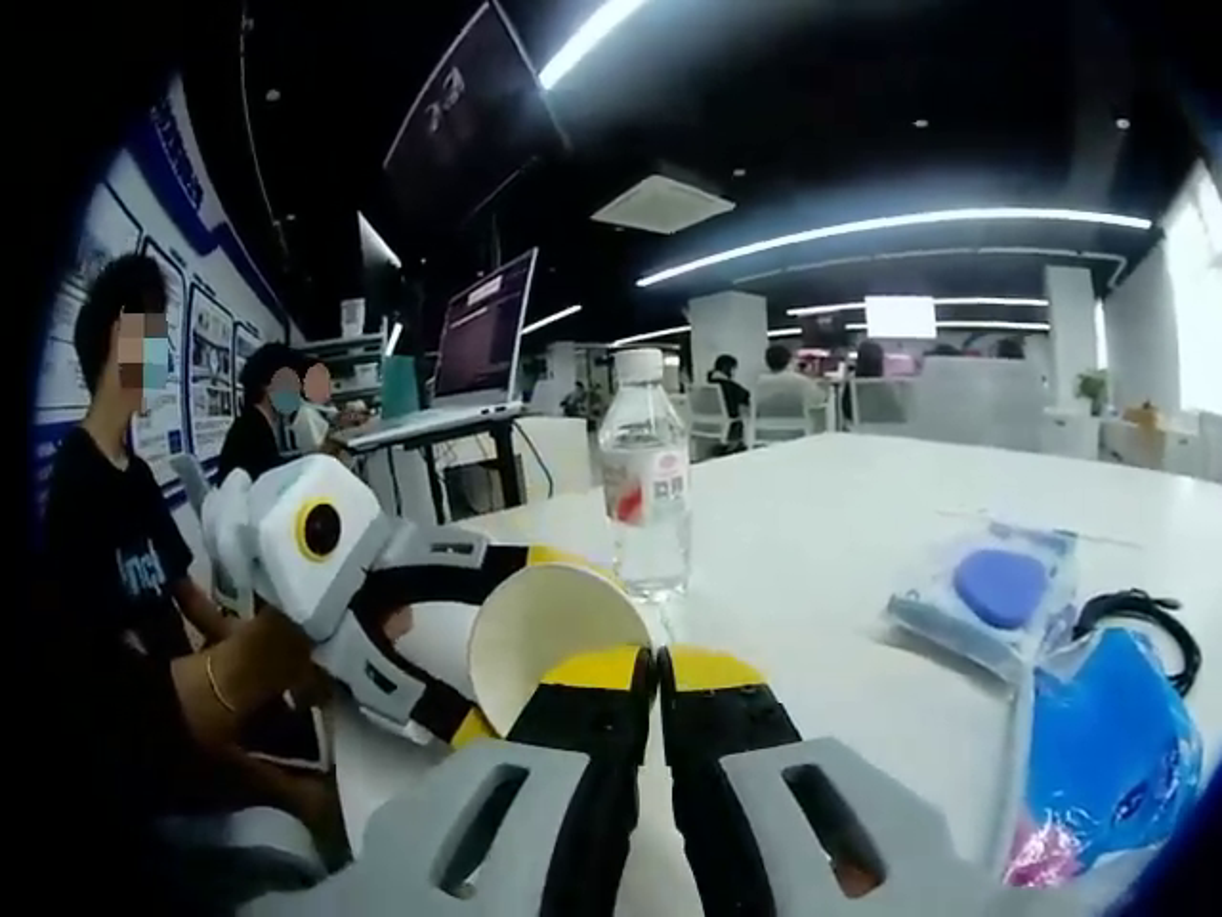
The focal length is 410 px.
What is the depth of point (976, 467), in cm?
58.4
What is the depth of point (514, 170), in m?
0.474
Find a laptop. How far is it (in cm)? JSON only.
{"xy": [482, 329], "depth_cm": 61.5}
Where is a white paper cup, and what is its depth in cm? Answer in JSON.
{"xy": [554, 612], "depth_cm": 12.9}
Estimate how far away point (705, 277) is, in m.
4.756
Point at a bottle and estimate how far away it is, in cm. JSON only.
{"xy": [642, 438], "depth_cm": 25.5}
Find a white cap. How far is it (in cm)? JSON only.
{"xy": [634, 363], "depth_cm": 25.5}
